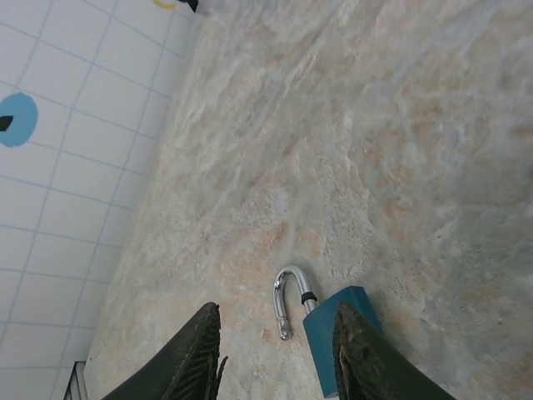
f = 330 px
tip-to-small blue padlock offset: right: 2.0 cm; down: 4.1 cm; forward: 3.8 cm
